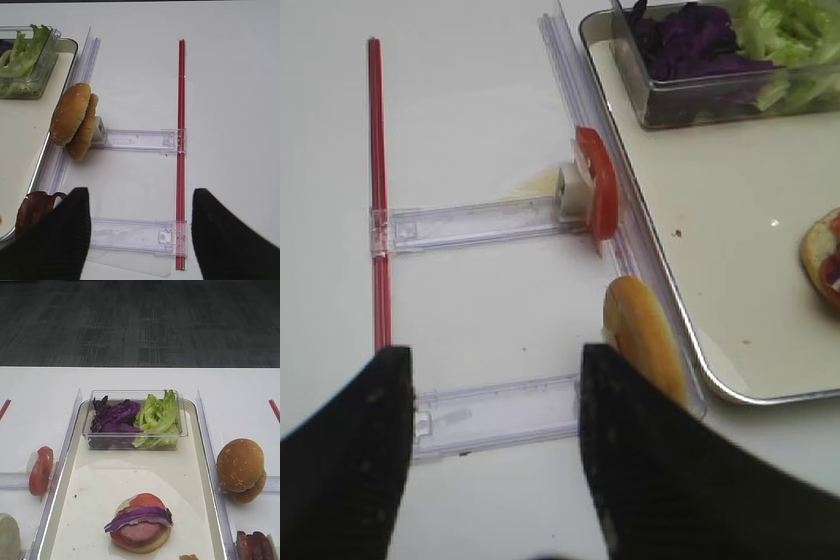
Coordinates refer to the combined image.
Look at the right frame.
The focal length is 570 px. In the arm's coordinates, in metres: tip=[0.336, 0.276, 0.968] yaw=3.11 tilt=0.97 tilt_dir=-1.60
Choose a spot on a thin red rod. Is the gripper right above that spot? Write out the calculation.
Thin red rod: at (375, 185)
Spot straight below the gripper: (492, 539)
Offset right in the image ≈ -0.087 m
Offset up in the image ≈ 0.242 m
Image right, in the arm's axes = (cos(yaw), sin(yaw)) = (cos(3.11), sin(3.11)) = (-1.000, 0.032)
Image up, in the arm's axes = (-sin(yaw), cos(yaw)) = (-0.032, -1.000)
Move = offset right · image right + offset up · image up = -0.087 · (-1.000, 0.032) + 0.242 · (-0.032, -1.000) = (0.079, -0.245) m
Target = tip + move = (0.336, 0.276) + (0.079, -0.245) = (0.415, 0.031) m
Distance to move = √(0.079² + (-0.245)²) = 0.257 m
Lined up (within 0.02 m)? 0.257 ≥ 0.02, so no
